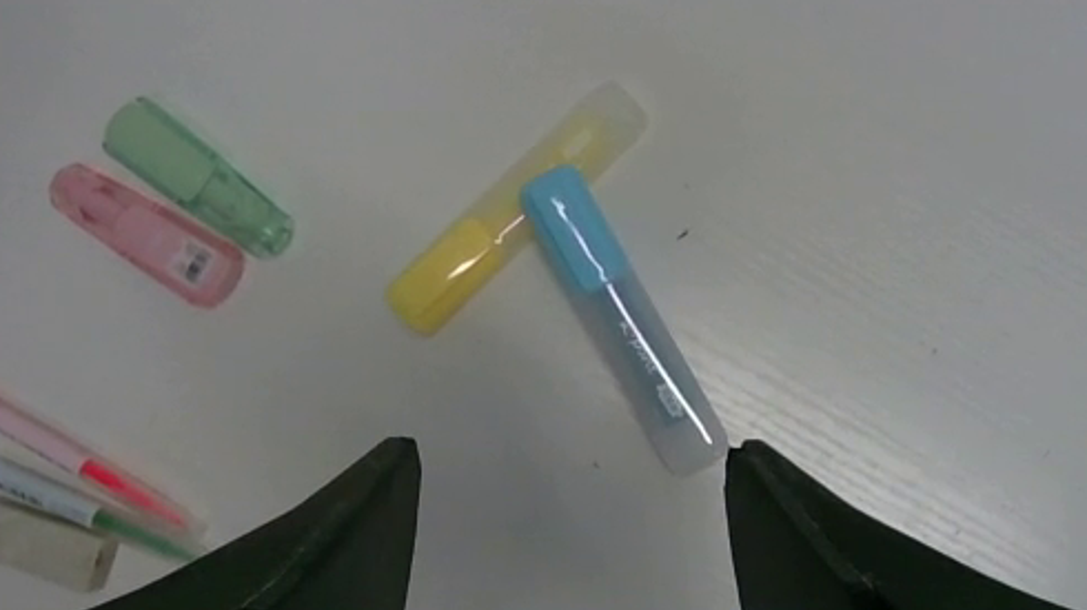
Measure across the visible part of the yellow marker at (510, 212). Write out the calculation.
Real span ≈ 11.9 cm
Opposite edges: (401, 317), (631, 99)
Apparent span = √((631 - 401)² + (317 - 99)²) = 317 px
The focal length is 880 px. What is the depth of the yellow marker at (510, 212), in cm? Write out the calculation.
Distance from the camera = focal length · real span / apparent span = 880 · 11.9 / 317 = 33.0 cm
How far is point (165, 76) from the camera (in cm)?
35.0
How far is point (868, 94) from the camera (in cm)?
32.4
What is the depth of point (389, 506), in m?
0.126
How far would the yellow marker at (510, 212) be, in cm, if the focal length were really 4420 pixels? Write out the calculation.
Distance from the camera = focal length · real span / apparent span = 4420 · 11.9 / 317 = 165.9 cm
